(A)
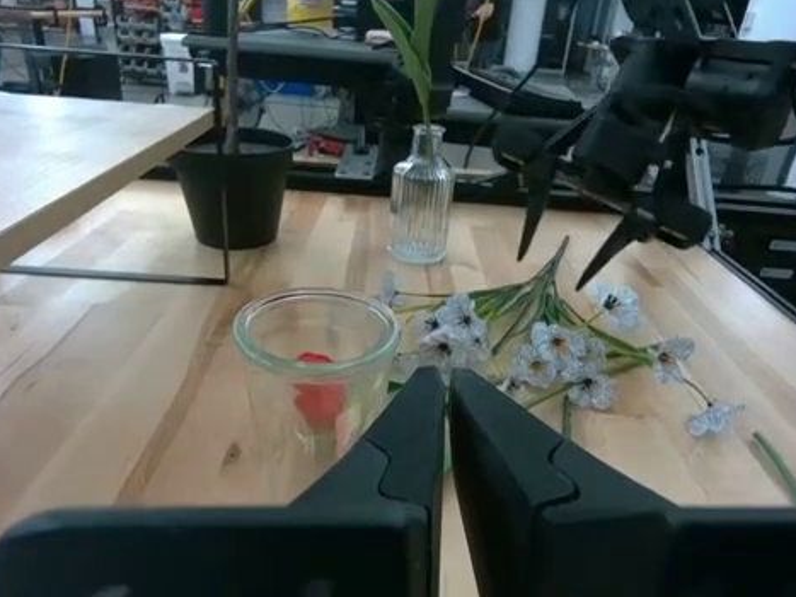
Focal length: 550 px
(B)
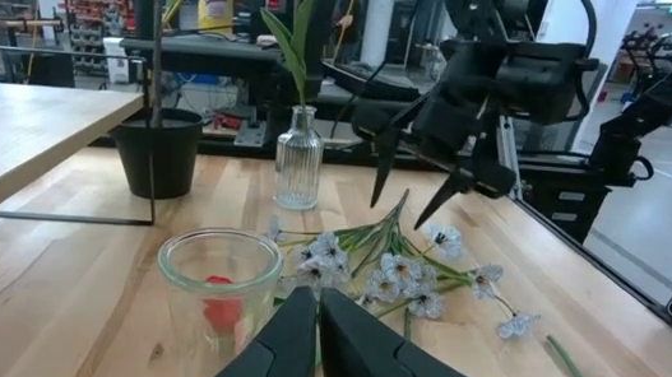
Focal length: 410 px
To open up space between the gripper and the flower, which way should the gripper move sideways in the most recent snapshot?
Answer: left
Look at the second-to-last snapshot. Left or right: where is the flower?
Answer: right
